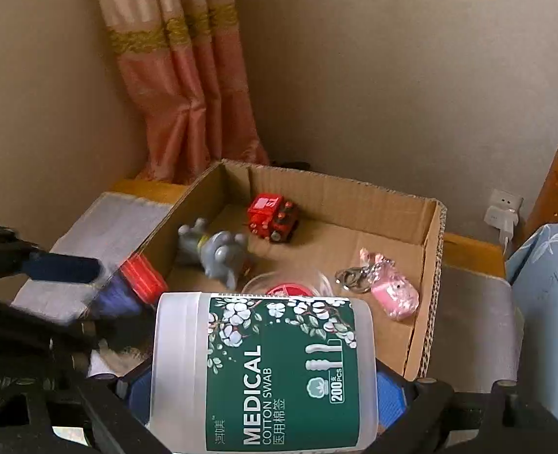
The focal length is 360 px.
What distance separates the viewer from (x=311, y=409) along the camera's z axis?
9.5cm

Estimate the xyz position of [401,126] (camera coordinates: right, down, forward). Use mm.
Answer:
(299, -250, 838)

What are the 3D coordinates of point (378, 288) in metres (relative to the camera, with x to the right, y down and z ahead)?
(0.090, 0.054, 0.316)

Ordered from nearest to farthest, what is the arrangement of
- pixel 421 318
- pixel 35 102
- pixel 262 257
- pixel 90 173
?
pixel 421 318 → pixel 262 257 → pixel 35 102 → pixel 90 173

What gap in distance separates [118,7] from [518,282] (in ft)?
3.09

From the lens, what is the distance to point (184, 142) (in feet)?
2.36

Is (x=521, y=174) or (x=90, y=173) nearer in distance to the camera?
(x=90, y=173)

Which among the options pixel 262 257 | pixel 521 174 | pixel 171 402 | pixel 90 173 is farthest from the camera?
pixel 521 174

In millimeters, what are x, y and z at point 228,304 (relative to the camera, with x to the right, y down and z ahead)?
(-16, 24, 111)

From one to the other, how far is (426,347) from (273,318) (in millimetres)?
161

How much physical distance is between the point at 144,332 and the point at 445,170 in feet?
2.83

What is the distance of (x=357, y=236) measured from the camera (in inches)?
15.72

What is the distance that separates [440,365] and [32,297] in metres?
0.45

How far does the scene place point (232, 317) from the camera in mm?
108

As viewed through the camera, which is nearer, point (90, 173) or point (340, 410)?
point (340, 410)

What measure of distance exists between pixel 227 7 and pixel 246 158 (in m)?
0.35

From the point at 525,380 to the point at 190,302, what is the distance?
54.9 centimetres

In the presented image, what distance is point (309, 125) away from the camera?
3.124 ft

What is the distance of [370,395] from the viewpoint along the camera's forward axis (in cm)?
9.9

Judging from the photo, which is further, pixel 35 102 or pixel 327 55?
pixel 327 55

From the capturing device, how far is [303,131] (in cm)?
96.9

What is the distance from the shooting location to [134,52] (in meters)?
0.59

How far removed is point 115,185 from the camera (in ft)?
1.71
